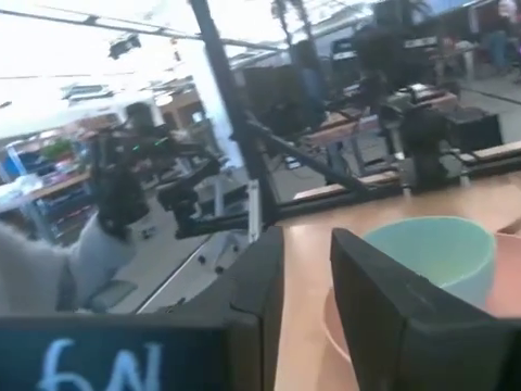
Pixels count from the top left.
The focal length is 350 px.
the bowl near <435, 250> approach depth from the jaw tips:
0.248 metres
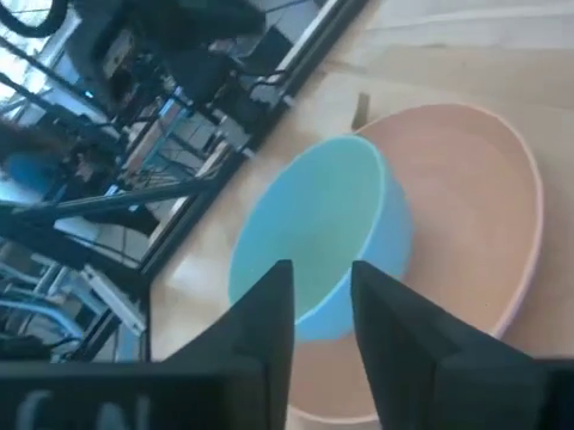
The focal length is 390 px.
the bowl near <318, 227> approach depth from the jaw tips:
0.189 metres
